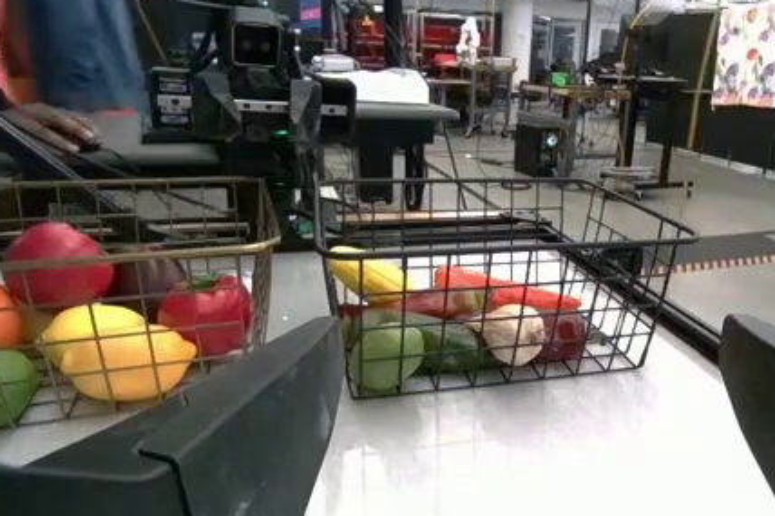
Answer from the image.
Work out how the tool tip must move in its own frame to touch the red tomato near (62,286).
30.3 cm left; 11.5 cm down; 27.8 cm forward

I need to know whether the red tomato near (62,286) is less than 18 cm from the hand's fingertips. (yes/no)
no

